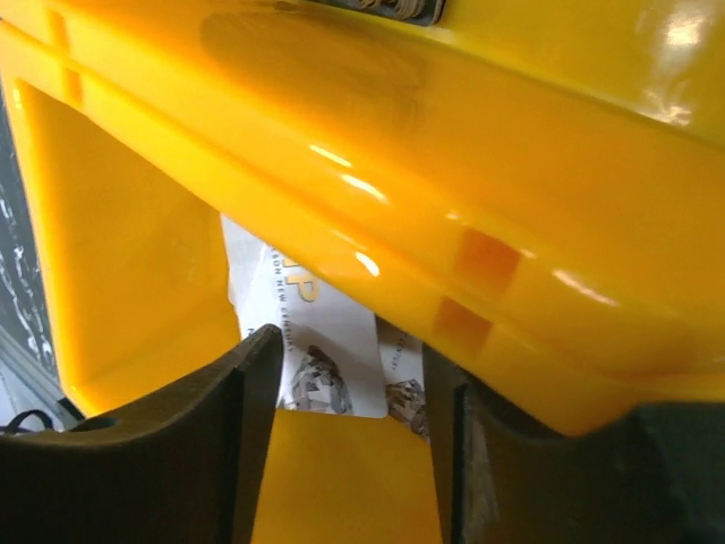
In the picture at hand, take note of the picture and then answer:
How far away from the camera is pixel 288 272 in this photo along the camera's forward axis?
15.7cm

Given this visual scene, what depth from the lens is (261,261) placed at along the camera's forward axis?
162mm

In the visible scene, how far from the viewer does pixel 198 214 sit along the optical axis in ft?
0.559

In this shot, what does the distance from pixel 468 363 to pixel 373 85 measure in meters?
0.051

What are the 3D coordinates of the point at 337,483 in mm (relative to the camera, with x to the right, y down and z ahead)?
(-8, 68, 157)

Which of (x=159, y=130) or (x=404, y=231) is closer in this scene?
(x=404, y=231)

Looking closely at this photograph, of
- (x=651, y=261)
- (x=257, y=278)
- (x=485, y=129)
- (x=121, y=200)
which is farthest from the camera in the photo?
(x=257, y=278)

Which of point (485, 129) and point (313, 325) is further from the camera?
point (313, 325)

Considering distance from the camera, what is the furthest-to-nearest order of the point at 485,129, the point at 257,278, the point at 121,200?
1. the point at 257,278
2. the point at 121,200
3. the point at 485,129

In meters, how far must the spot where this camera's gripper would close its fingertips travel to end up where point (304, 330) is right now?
0.020

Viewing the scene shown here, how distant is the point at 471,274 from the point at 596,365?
1.9 centimetres

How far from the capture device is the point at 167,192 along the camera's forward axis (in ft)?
0.510

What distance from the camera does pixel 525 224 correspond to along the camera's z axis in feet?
0.200

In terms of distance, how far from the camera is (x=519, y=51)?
0.107 m

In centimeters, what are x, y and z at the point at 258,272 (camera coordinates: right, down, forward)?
(-3.4, 0.0, 16.5)

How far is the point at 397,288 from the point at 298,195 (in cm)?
2.2

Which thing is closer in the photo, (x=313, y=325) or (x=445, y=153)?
(x=445, y=153)

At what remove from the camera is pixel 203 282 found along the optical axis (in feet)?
0.618

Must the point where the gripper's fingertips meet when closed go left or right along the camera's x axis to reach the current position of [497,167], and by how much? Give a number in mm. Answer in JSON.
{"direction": "right", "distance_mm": 23}

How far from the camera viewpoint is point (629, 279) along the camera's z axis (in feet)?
0.183

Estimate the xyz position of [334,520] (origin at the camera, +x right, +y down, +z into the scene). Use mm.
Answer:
(-8, 76, 149)

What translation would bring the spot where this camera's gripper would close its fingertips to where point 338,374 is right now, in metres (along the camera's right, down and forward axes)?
(-0.004, 0.015, 0.013)

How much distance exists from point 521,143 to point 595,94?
3.5cm

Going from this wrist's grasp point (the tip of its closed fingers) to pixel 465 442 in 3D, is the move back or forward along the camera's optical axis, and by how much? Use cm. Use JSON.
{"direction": "back", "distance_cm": 7.2}

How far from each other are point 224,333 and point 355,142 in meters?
0.142

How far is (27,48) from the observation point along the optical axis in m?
0.105
